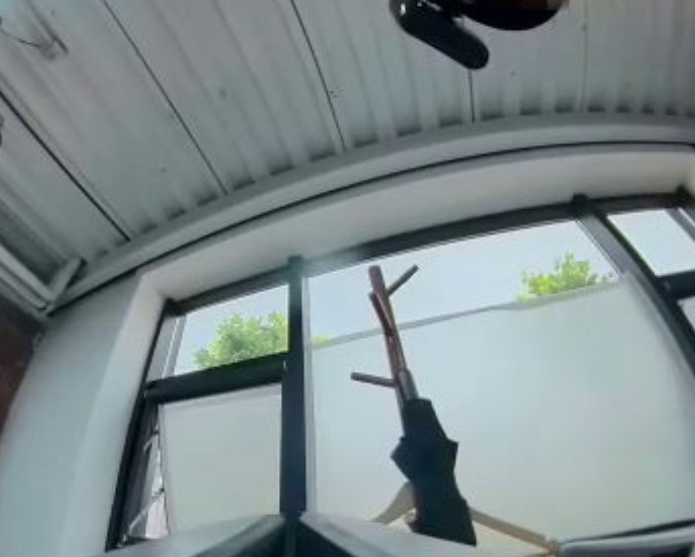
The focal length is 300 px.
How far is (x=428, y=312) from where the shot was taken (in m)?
1.402

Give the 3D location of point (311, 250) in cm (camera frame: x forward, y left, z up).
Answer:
(170.9, 19.7, 16.0)

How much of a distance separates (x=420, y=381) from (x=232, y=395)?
0.886 m

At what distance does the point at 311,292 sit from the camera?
5.481 ft

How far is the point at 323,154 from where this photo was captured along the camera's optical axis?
165.8 centimetres

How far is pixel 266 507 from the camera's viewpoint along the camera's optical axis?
0.969 meters

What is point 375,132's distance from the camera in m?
1.621

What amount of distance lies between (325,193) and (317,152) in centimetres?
24.2

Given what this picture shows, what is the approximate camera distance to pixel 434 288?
4.914ft

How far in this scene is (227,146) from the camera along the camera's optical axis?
152.4 cm

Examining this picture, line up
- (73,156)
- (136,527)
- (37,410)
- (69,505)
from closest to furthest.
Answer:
(69,505)
(136,527)
(37,410)
(73,156)

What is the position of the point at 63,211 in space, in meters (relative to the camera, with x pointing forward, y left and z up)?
(1.473, 1.734, 0.545)

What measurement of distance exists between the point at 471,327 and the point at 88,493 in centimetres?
178.9

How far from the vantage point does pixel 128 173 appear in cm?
146.6

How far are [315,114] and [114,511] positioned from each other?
2.120m

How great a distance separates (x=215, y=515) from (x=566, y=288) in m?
1.889

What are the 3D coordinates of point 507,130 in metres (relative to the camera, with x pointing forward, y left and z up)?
(1.488, -0.798, 0.754)

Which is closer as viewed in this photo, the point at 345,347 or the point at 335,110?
the point at 345,347

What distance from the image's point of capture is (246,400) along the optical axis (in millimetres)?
1302

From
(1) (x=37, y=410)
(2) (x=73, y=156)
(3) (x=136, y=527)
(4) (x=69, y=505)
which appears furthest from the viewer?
(2) (x=73, y=156)

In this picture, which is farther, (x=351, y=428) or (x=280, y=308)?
(x=280, y=308)

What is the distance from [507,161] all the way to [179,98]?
1.581m

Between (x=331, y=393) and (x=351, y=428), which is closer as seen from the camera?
(x=351, y=428)
